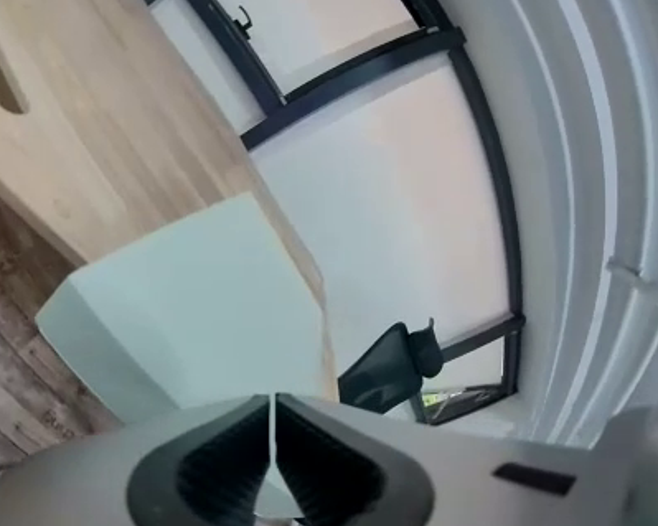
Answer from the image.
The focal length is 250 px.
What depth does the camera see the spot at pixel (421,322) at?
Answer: About 156 cm.
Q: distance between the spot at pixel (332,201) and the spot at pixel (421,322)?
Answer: About 95 cm.
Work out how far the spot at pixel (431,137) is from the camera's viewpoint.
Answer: About 112 cm.
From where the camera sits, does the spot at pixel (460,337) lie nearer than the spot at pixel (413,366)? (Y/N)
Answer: N.
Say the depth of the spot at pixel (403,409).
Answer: About 188 cm.
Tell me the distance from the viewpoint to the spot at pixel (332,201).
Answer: About 120 cm.
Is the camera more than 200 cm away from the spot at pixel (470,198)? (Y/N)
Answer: N.
